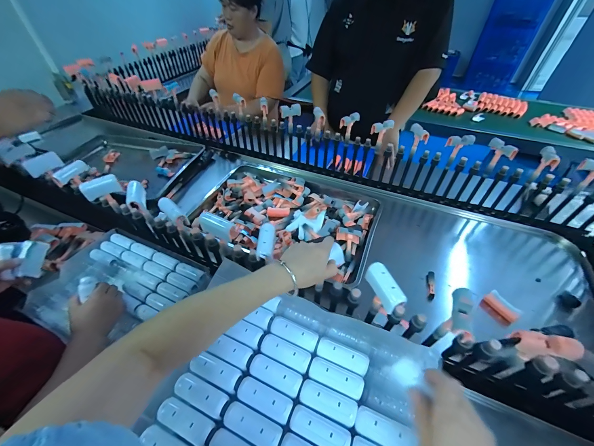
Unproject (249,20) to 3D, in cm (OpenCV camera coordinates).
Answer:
(-22.0, -94.4, 118.9)

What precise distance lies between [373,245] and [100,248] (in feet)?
3.163

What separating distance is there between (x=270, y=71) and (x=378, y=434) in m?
1.430

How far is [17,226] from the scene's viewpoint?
0.803 metres

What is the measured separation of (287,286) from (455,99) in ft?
6.511

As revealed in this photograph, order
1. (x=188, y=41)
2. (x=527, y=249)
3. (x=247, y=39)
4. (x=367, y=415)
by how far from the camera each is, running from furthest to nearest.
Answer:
(x=188, y=41)
(x=247, y=39)
(x=527, y=249)
(x=367, y=415)

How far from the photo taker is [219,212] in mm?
889

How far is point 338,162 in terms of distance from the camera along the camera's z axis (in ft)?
3.360

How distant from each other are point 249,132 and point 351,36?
575mm

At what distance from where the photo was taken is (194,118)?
3.810ft

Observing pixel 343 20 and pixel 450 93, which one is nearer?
pixel 343 20

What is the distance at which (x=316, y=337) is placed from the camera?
0.395 metres

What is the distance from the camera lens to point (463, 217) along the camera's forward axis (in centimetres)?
93.8

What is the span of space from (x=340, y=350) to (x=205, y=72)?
4.631ft

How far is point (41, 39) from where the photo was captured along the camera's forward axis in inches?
48.25

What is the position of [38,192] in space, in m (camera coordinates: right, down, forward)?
(-0.851, -0.099, 0.838)

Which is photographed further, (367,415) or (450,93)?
(450,93)

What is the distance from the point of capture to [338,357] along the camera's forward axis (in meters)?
0.373

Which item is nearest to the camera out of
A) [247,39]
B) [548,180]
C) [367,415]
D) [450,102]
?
[367,415]

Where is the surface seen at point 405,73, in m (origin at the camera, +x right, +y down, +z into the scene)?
(0.435, -0.601, 1.026)

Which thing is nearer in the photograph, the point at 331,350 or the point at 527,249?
the point at 331,350

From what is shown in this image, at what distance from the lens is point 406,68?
1014mm

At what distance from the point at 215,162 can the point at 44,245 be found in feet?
2.443
